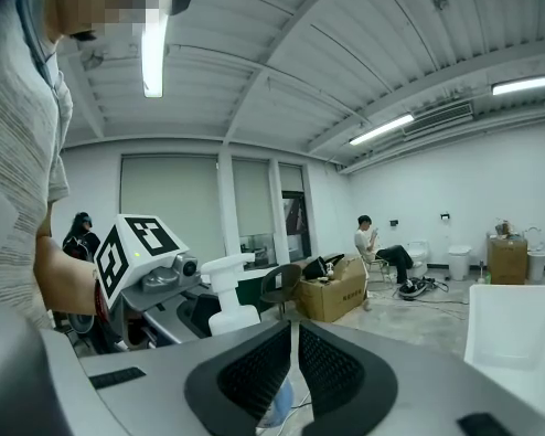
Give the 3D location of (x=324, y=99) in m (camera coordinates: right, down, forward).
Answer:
(0.717, -1.760, 2.150)

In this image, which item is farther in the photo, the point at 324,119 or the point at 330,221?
the point at 330,221

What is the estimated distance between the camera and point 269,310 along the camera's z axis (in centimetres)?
215.3

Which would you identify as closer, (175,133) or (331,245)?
(175,133)

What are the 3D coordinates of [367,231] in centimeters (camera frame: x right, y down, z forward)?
(158.5, 19.5, 249.5)

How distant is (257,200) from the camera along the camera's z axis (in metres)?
3.17

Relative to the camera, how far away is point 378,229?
11.639 ft

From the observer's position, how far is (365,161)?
345.0 cm

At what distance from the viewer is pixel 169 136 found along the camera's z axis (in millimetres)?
2281

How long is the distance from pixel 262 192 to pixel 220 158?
981 mm

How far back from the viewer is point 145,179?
2388 millimetres

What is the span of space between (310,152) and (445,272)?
358.7 centimetres

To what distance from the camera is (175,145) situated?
2481mm

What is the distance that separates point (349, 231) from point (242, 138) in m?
3.25

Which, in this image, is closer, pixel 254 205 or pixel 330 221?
pixel 254 205

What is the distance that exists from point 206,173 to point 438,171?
437.1 cm

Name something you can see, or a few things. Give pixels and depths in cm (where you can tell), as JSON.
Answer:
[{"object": "bottle", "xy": [231, 293], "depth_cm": 15.3}, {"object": "white bathtub", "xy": [529, 349]}]

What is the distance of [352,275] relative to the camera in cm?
177.0
